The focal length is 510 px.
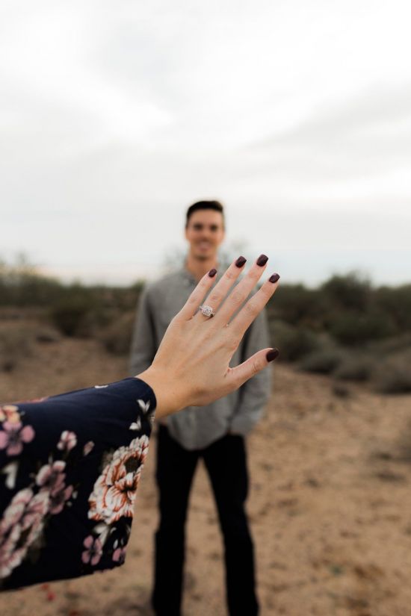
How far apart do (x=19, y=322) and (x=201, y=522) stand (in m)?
10.9

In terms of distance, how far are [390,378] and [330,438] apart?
2.59 metres

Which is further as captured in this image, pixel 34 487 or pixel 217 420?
pixel 217 420

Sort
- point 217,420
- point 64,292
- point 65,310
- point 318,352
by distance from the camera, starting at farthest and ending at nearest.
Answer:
point 64,292
point 65,310
point 318,352
point 217,420

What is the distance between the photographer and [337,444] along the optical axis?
6.00 metres

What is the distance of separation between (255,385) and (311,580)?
1599 millimetres

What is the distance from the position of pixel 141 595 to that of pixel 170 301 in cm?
190

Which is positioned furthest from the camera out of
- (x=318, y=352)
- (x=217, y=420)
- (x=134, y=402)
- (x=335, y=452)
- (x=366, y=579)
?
(x=318, y=352)

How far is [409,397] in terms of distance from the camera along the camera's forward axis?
7.83m

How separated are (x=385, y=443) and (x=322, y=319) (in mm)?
9825

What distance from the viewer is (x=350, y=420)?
6.86 metres

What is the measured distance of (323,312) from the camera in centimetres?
1644

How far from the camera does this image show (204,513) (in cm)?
433

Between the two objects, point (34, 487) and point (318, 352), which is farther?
point (318, 352)

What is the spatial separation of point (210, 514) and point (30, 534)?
3900mm

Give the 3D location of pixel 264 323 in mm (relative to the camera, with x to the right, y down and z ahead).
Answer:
(296, 79, 2582)

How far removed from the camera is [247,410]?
2.48 meters

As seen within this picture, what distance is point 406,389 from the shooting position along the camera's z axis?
324 inches

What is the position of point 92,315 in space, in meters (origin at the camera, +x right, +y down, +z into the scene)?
(-2.82, 0.19, 12.73)

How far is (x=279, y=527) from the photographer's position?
4090 mm

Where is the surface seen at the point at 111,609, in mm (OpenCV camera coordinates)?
(-549, 1769, 2998)

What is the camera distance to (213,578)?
335 cm

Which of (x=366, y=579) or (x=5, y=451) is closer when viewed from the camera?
(x=5, y=451)
